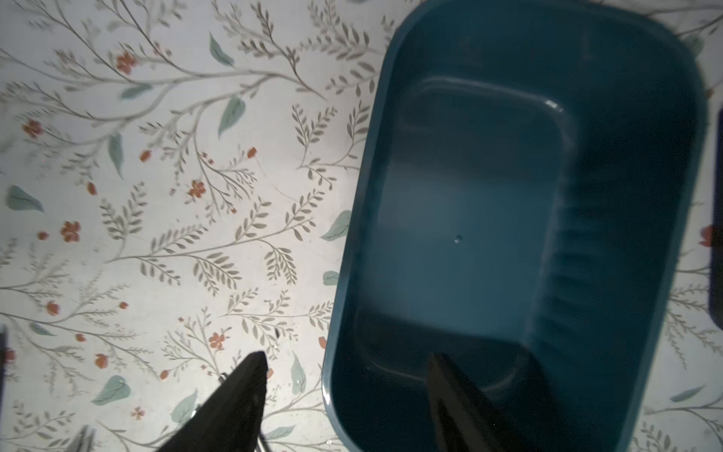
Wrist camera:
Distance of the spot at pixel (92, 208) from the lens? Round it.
Roughly 20 cm.
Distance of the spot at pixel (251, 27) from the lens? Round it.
Roughly 19 cm.
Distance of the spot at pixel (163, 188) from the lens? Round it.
Roughly 20 cm.
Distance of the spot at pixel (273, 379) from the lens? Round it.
Roughly 20 cm.
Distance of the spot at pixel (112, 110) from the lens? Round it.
Roughly 20 cm.
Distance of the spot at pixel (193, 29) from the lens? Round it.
Roughly 20 cm.
